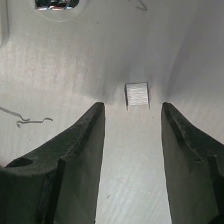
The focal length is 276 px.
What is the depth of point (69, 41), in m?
0.140
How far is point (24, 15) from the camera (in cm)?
13.4
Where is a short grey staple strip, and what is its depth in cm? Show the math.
Position in the image: (137, 94)
Opposite edges: (125, 96), (148, 94)
Size in the image = sqrt((148 - 125)^2 + (96 - 94)^2) = 23 px
Physical size ≈ 1.3 cm
Distance = focal length * physical size / size in the image = 276 * 1.3 / 23 = 15.6 cm
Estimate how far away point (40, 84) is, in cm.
15.1
